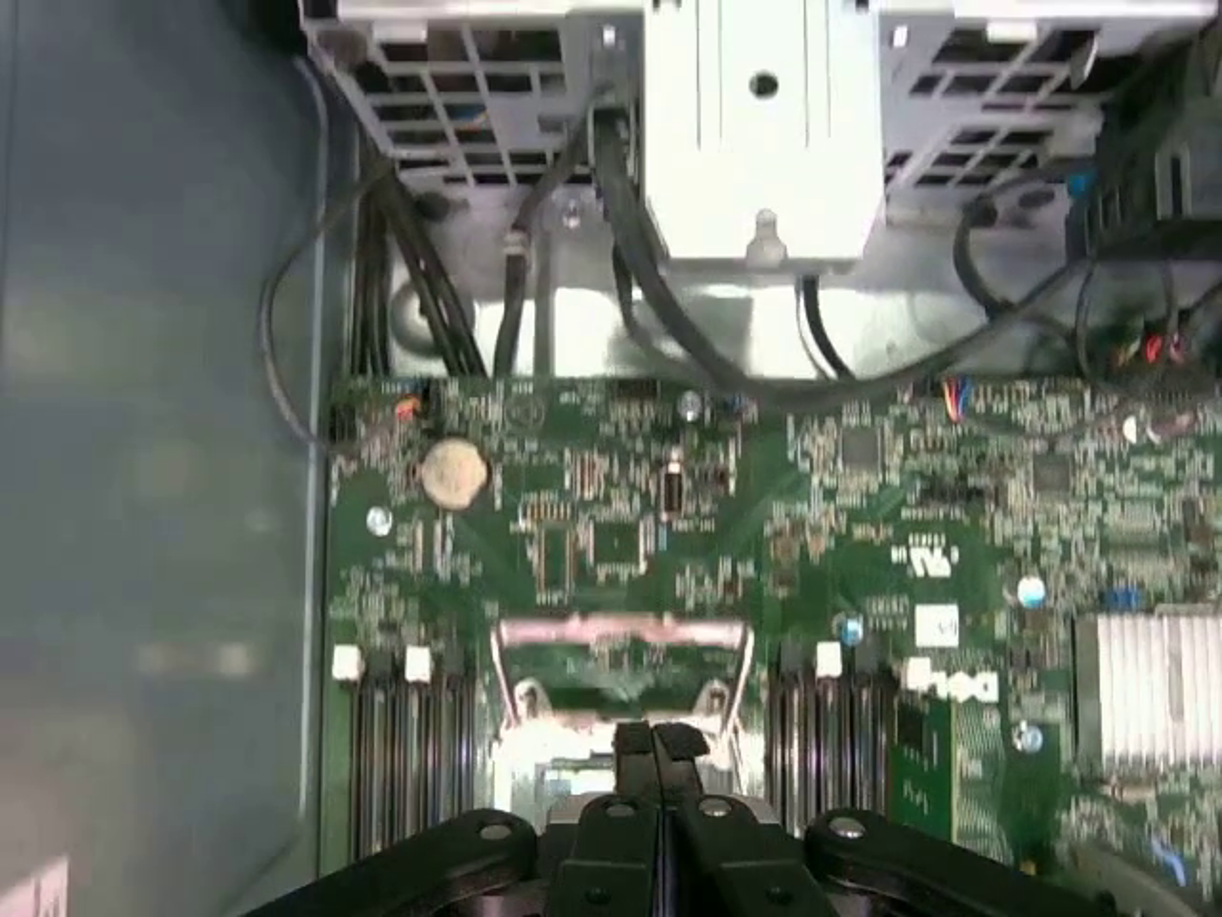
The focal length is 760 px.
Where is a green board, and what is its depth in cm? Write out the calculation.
Position in the image: (646, 549)
Endpoints: (327, 616), (1072, 634)
Span in the image = sqrt((1072 - 327)^2 + (634 - 616)^2) = 745 px
Physical span ≈ 22.5 cm
Distance from the camera = focal length * physical span / span in the image = 760 * 22.5 / 745 = 23.0 cm
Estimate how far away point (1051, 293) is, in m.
0.212
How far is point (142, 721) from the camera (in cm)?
14.6
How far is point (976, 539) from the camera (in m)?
0.228
